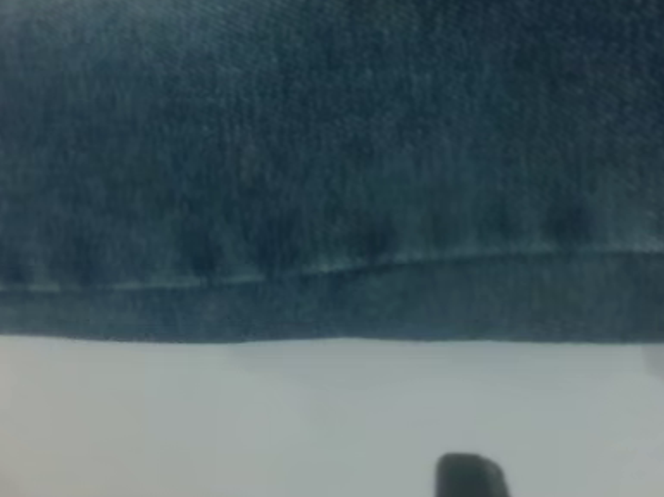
I'd like to know the distance between the surface at (162, 466) and the surface at (321, 111). Use a full sentence.
The surface at (162, 466) and the surface at (321, 111) sit about 10.1 cm from each other.

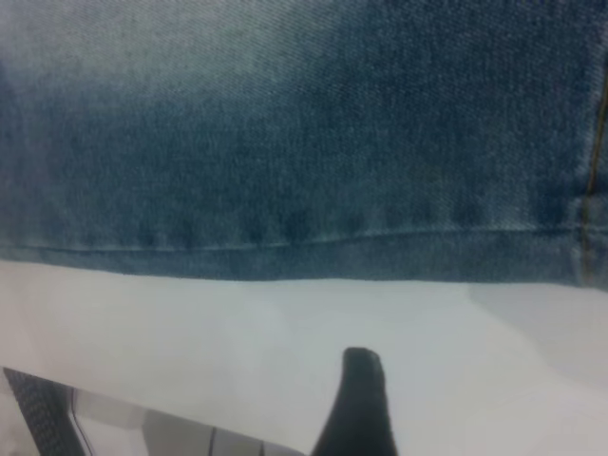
I'd like to know the distance between the surface at (122, 436) and the surface at (175, 207). Use a full sentence.
The surface at (122, 436) and the surface at (175, 207) sit about 15.4 cm from each other.

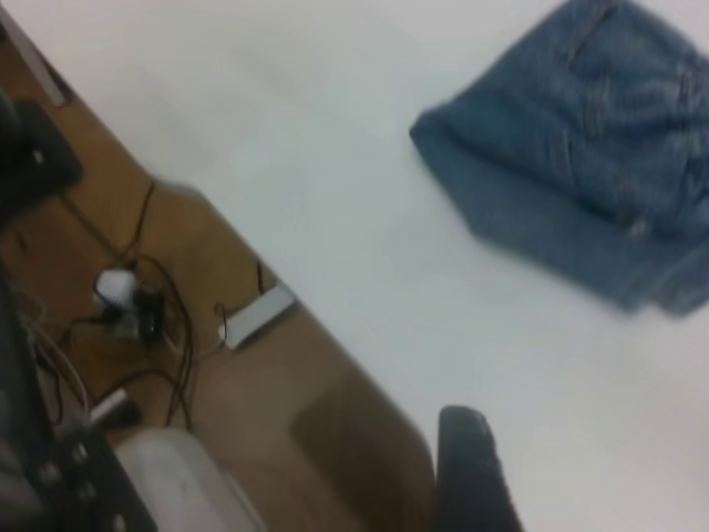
I'd like to know the distance between the surface at (199, 410) and the surface at (509, 280). Use a full sentence.
The surface at (199, 410) and the surface at (509, 280) sit about 92.9 cm from each other.

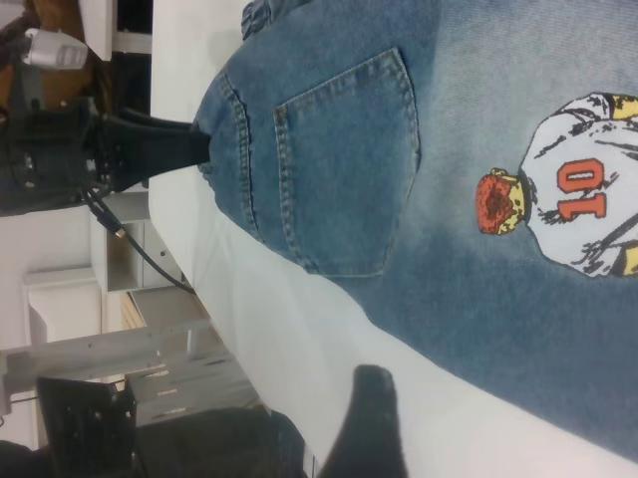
I'd like to know the distance between the surface at (173, 450) and the surface at (76, 462). Use a full sentence.
The surface at (173, 450) and the surface at (76, 462) sit about 19.1 cm from each other.

